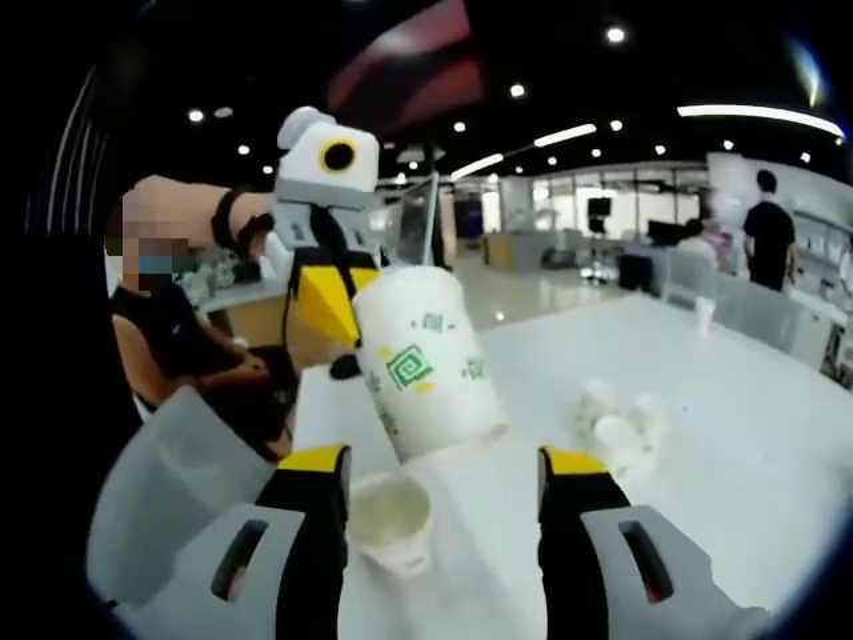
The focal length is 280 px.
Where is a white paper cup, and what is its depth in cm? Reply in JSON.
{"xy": [424, 370], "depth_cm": 11.4}
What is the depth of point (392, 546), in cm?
15.0
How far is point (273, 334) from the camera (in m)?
1.737
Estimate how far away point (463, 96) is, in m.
0.412
